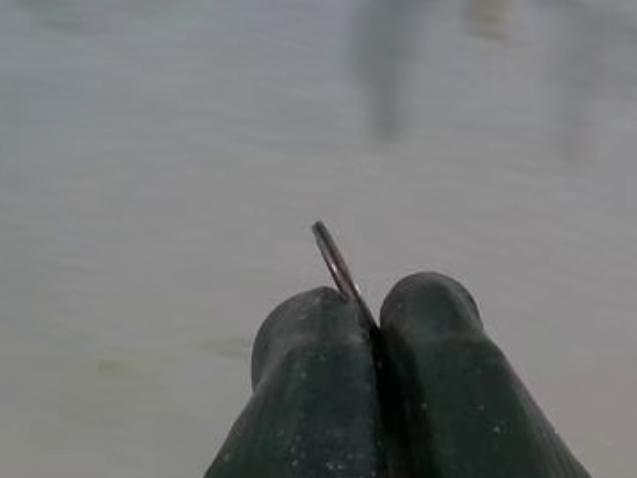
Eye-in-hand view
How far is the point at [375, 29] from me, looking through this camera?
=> Depth: 222 millimetres.
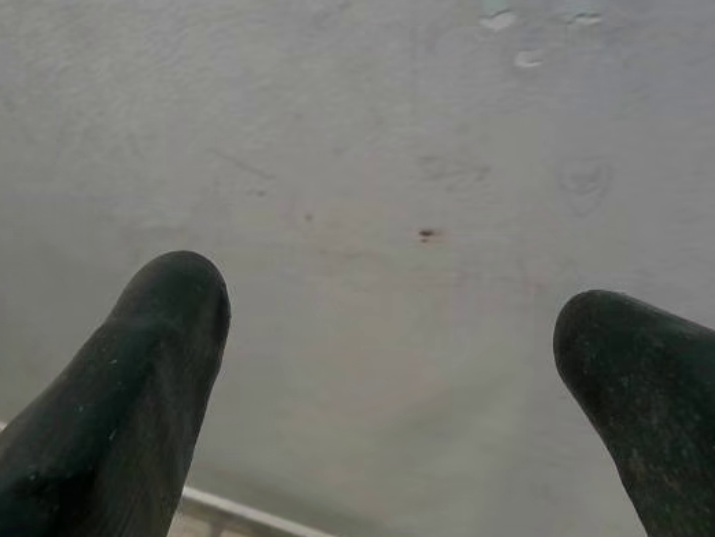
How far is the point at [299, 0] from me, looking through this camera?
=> Depth: 300 millimetres.
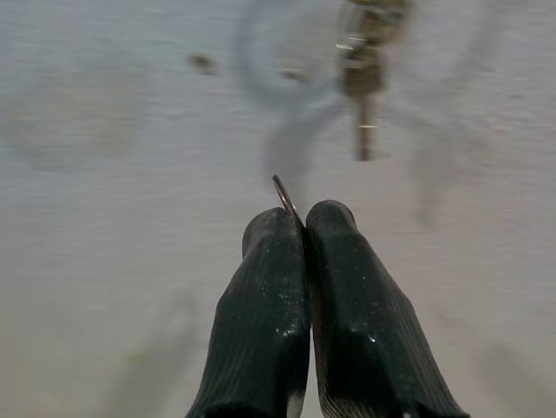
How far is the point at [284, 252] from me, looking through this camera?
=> Depth: 72 millimetres.
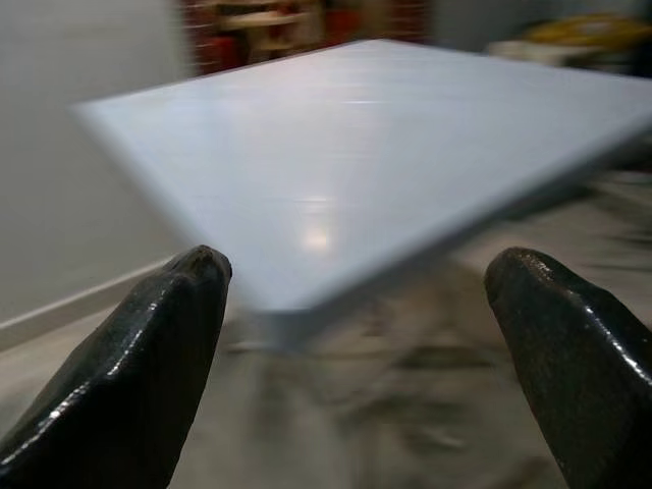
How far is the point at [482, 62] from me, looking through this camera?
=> Depth: 895 millimetres.
